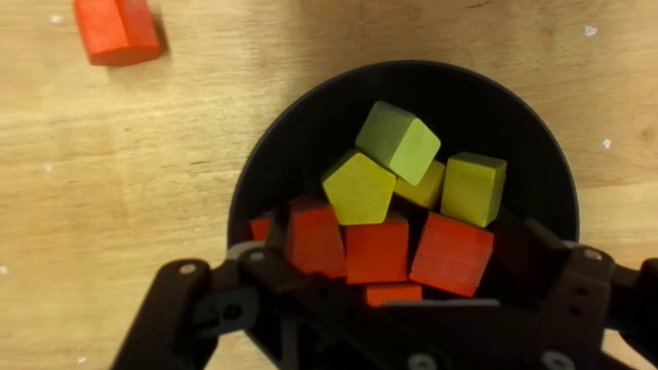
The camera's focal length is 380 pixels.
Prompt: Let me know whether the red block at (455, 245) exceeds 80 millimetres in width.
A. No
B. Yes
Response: A.

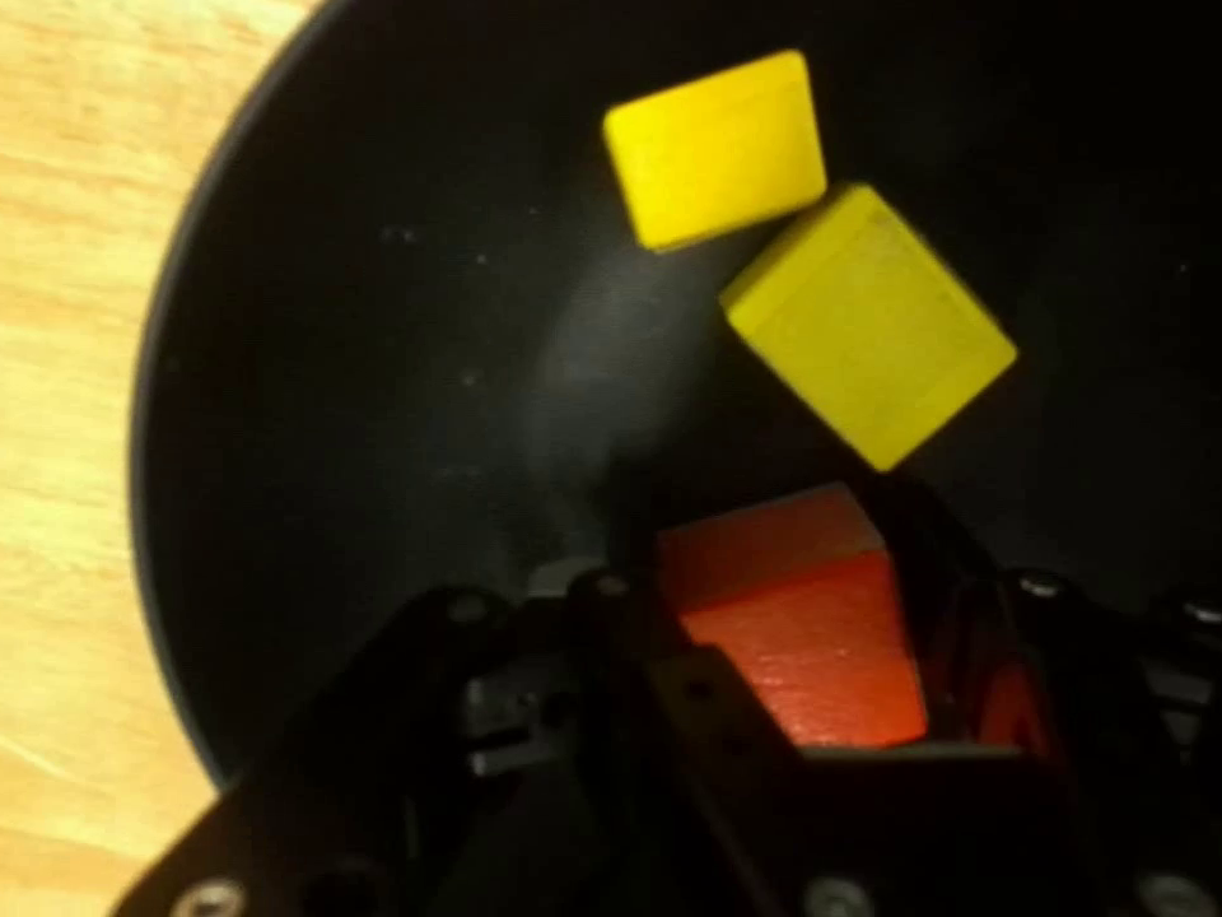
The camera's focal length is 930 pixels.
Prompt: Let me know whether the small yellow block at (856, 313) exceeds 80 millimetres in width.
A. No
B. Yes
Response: A.

